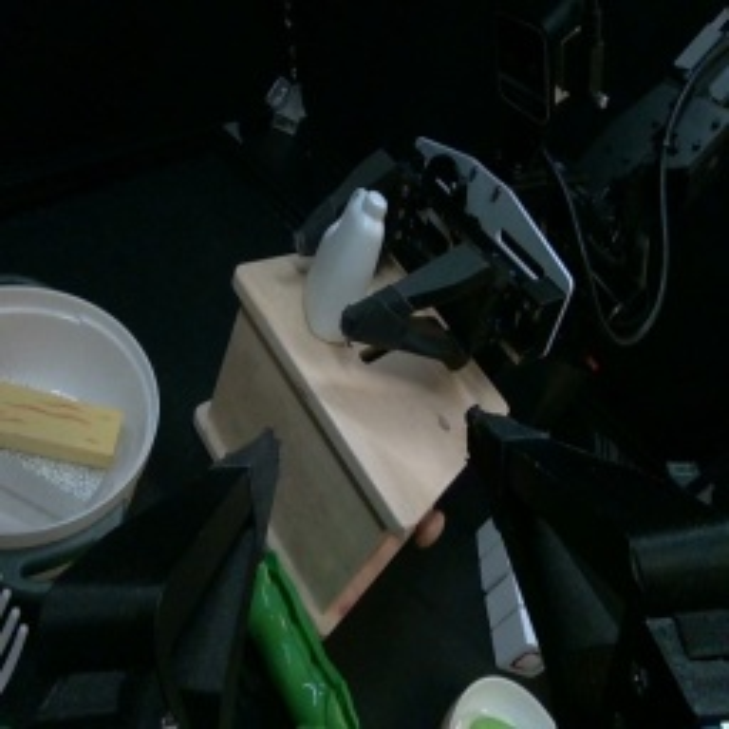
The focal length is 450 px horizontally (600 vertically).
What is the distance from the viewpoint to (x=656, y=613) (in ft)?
0.234

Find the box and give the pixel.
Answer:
(331, 414)

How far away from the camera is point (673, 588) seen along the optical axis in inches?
2.81

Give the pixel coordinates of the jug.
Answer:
(343, 263)

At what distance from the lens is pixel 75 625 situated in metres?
0.068

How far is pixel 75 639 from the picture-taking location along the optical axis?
0.068 m

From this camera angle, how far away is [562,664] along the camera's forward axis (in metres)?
0.099

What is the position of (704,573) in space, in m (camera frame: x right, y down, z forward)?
(0.055, 0.025, 0.072)

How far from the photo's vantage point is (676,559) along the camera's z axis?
0.072 meters

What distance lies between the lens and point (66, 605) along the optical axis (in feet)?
0.227

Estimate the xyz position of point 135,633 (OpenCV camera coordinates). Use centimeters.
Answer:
(-3.6, 3.1, 6.8)

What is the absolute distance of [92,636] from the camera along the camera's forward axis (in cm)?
6.8
